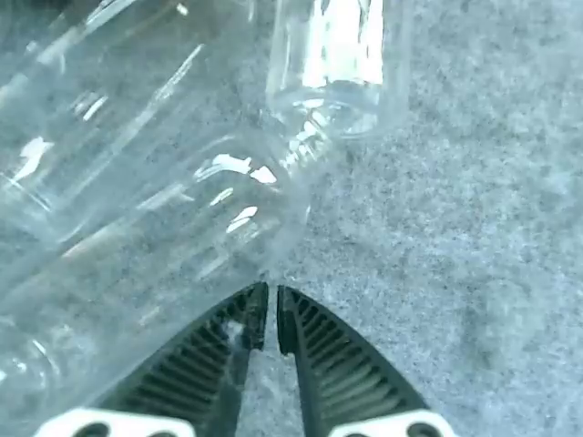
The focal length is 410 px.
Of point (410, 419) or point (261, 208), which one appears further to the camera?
point (261, 208)

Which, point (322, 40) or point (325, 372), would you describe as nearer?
point (325, 372)

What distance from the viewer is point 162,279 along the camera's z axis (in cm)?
13.1

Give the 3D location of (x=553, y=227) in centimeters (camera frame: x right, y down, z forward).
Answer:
(8.7, 0.3, 14.2)

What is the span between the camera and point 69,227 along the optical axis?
0.13 metres

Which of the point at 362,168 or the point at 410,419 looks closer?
the point at 410,419

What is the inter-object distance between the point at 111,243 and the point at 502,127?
138mm

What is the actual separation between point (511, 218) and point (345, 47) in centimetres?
8.3

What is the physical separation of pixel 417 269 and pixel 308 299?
0.140ft

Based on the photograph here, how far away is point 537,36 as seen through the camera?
151 mm

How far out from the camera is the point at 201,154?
13.7 centimetres

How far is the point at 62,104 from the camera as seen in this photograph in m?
0.14

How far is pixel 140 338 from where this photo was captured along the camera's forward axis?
129 mm

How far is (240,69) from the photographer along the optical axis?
14.2 centimetres

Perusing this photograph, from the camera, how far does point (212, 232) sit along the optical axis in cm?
13.4

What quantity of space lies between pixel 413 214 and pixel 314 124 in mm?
46

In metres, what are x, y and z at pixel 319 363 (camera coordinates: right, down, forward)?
(0.004, 0.033, 0.093)

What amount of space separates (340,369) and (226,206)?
0.221 ft

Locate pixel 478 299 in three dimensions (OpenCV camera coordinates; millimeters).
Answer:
(59, 27, 137)

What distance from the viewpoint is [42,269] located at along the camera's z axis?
12.9cm

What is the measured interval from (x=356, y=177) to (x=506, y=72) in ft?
0.22
